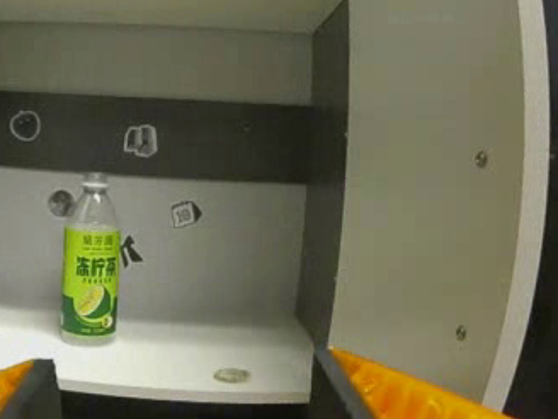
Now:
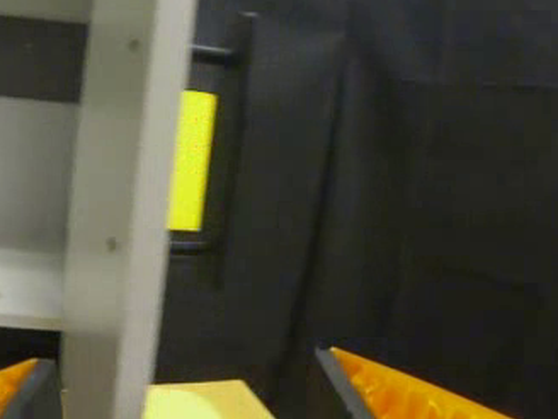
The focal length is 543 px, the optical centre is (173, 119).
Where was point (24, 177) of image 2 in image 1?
[255, 259]
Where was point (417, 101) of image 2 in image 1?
out of view
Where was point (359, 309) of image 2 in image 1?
[547, 358]
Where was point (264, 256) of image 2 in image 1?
hidden
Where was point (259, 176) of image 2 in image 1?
hidden
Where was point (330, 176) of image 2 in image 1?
hidden
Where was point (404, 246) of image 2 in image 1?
out of view
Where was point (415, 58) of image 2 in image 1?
out of view
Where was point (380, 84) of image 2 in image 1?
out of view
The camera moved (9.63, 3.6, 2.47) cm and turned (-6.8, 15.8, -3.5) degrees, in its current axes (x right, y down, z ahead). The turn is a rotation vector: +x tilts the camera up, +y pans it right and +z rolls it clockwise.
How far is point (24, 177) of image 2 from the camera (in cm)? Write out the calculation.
Same point in image 1: (255, 259)
Lens distortion: too large to triangulate
Depth by eye: about 67.7 cm
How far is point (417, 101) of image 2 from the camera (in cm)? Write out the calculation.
Same point in image 1: out of view, so can't triangulate
Depth by eye: about 100.0 cm
